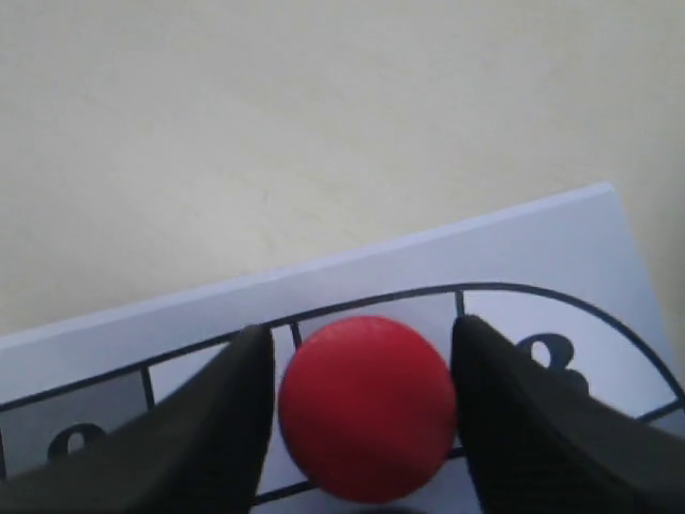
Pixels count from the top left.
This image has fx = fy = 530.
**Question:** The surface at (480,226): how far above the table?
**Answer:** 0.0 inches

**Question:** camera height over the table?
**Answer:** 6.3 inches

